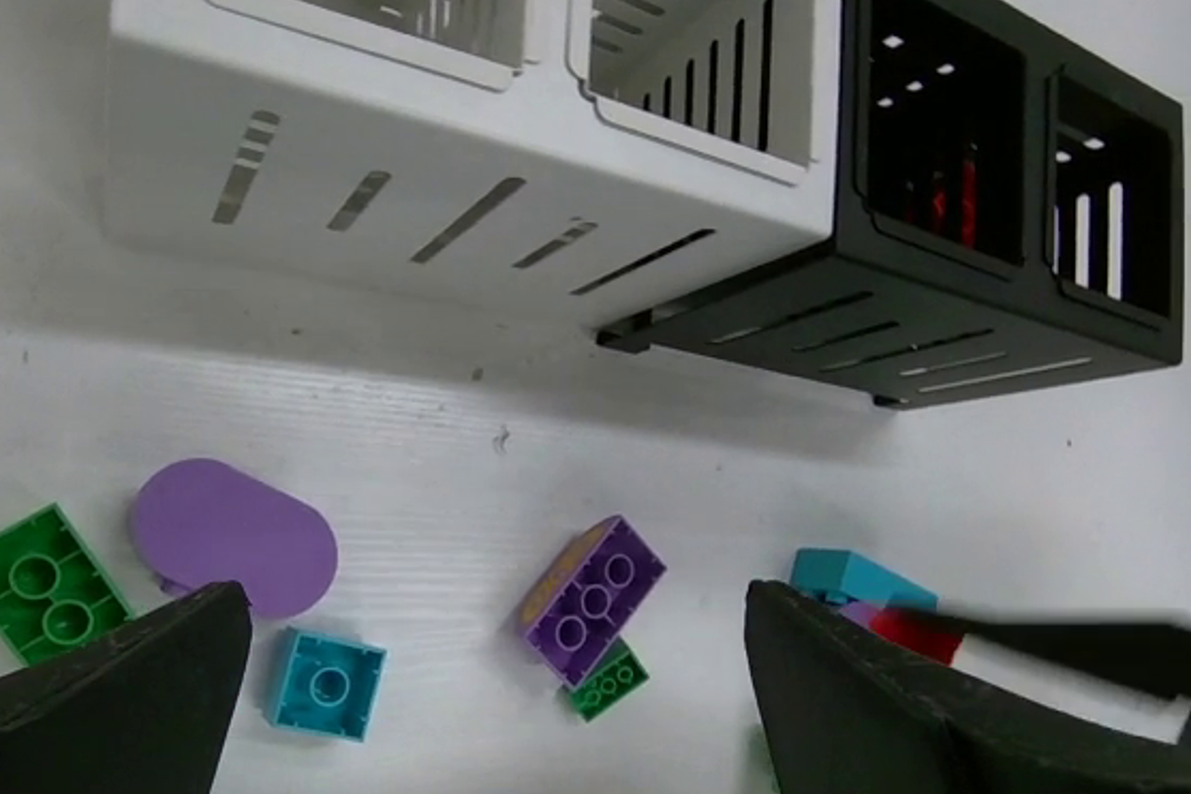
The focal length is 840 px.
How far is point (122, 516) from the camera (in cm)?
26.9
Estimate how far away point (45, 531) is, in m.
0.242
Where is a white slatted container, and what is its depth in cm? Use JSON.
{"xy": [471, 144], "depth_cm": 19.4}
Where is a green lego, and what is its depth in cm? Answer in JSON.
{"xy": [35, 581], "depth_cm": 24.3}
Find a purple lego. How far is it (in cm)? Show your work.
Pixel: (606, 572)
Edges: (541, 656), (638, 537)
Size in pixels = √((638 - 541)² + (656 - 537)²) = 154 px
Real size ≈ 6.1 cm
Distance = focal length × real size / size in pixels = 840 × 6.1 / 154 = 33.3 cm
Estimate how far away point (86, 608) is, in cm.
24.5
